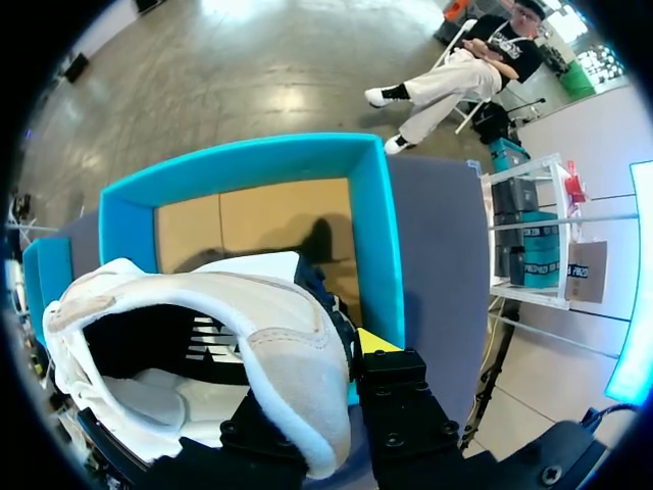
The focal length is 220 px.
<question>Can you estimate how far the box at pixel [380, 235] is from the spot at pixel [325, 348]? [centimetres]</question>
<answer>17.6 cm</answer>
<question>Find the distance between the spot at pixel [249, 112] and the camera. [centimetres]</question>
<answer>102.4 cm</answer>
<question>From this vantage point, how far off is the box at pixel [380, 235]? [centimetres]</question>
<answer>23.6 cm</answer>
